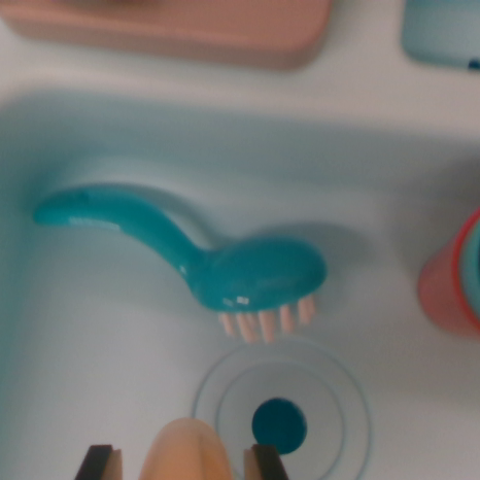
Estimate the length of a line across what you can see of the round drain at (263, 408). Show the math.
True span ~ 5.6 cm
Opposite edges: (199, 394), (368, 431)
Apparent span = sqrt((368 - 199)**2 + (431 - 394)**2) = 173 px
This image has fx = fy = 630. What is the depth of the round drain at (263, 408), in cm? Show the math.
Distance from the camera = focal length * true span / apparent span = 630 * 5.6 / 173 = 20.4 cm
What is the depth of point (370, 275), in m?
0.210
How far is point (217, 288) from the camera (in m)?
0.187
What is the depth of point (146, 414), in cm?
21.3
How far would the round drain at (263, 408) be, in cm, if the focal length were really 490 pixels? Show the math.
Distance from the camera = focal length * true span / apparent span = 490 * 5.6 / 173 = 15.9 cm
